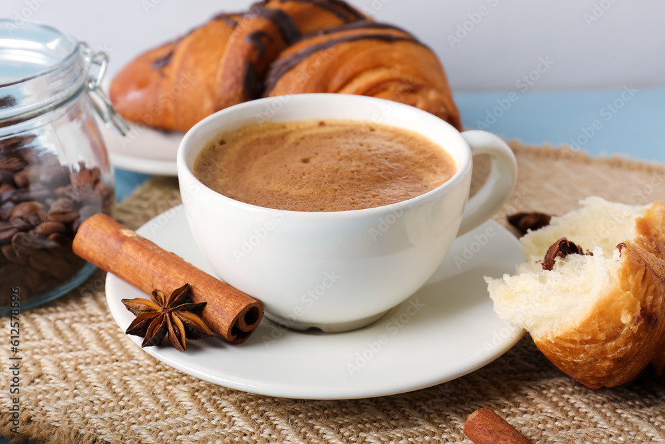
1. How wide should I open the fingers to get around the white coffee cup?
0.103 metres
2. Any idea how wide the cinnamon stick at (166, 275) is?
0.016 metres
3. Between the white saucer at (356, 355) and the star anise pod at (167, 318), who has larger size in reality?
The white saucer
